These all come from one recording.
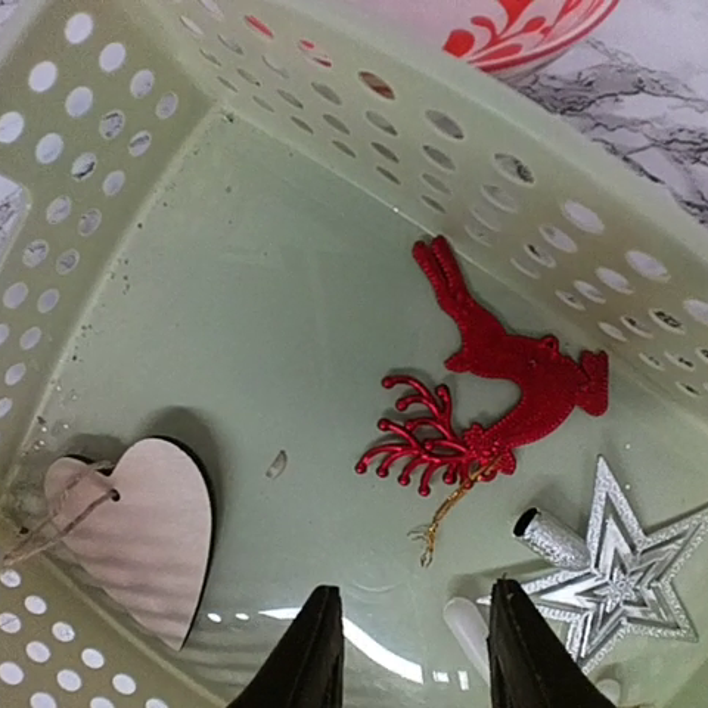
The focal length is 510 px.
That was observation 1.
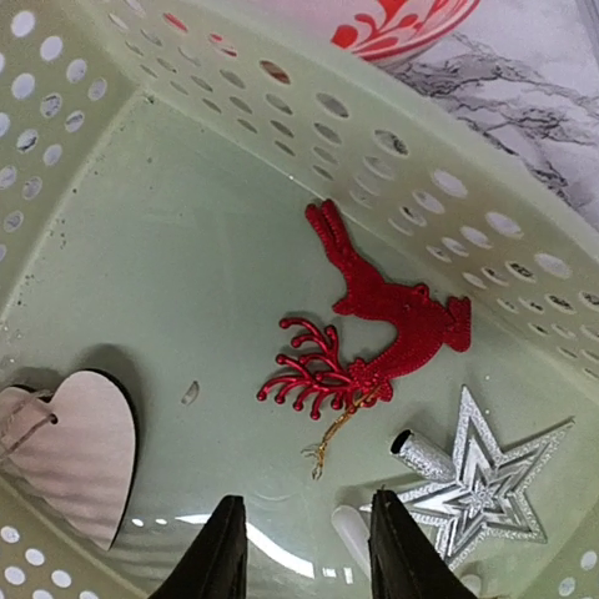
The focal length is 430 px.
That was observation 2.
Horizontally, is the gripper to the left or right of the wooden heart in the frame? Right.
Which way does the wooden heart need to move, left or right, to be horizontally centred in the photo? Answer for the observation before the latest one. Right.
